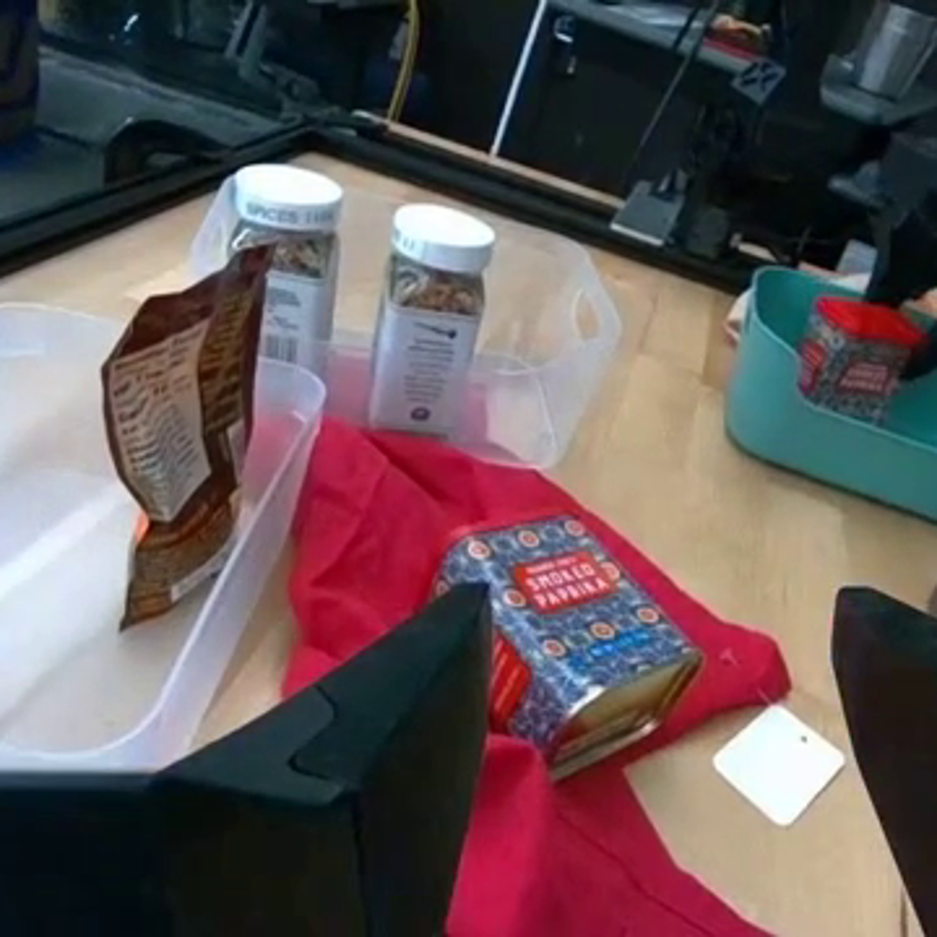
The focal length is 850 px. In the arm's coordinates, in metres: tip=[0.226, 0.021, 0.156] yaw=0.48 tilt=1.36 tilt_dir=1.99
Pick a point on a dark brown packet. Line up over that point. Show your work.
Dark brown packet: pixel (191, 428)
Going straight down, the gripper lands: below the picture
Error right in the picture ≈ -0.115 m
Error up in the picture ≈ 0.162 m
Picture right, in the arm's axes = (cos(yaw), sin(yaw)) = (cos(0.48), sin(0.48)) = (0.887, 0.462)
Picture up, in the arm's axes = (-sin(yaw), cos(yaw)) = (-0.462, 0.887)
Move = error right × picture right + error up × picture up = -0.115 × (0.887, 0.462) + 0.162 × (-0.462, 0.887) = (-0.177, 0.091) m
Target = tip + move = (0.226, 0.021) + (-0.177, 0.091) = (0.049, 0.112) m
Length of the move = √((-0.177)² + 0.091²) = 0.199 m
Already lined up (within 0.02 m)? 0.199 ≥ 0.02, so no
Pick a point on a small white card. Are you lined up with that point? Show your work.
Small white card: pixel (776, 766)
Going straight down, the gripper lands: below the picture
Error right in the picture ≈ 0.116 m
Error up in the picture ≈ 0.129 m
Picture right, in the arm's axes = (cos(yaw), sin(yaw)) = (cos(0.48), sin(0.48)) = (0.887, 0.462)
Picture up, in the arm's axes = (-sin(yaw), cos(yaw)) = (-0.462, 0.887)
Move = error right × picture right + error up × picture up = 0.116 × (0.887, 0.462) + 0.129 × (-0.462, 0.887) = (0.043, 0.168) m
Target = tip + move = (0.226, 0.021) + (0.043, 0.168) = (0.269, 0.189) m
Length of the move = √(0.043² + 0.168²) = 0.173 m
Lined up (within 0.02 m)? 0.173 ≥ 0.02, so no
